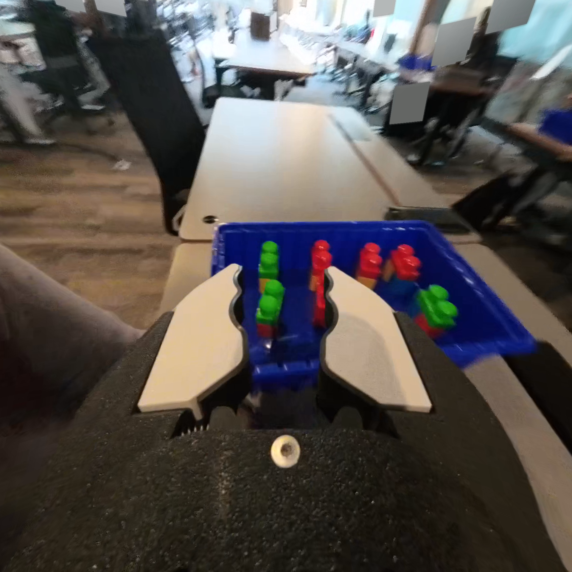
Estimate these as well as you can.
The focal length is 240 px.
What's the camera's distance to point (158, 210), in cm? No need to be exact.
Around 184 cm
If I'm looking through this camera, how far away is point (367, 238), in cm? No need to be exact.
Around 47 cm
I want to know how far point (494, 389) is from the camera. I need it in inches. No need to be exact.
Around 15 in
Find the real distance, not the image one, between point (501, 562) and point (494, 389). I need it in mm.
Around 458 mm
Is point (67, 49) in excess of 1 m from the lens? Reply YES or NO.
YES
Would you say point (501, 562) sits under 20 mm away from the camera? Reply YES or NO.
NO
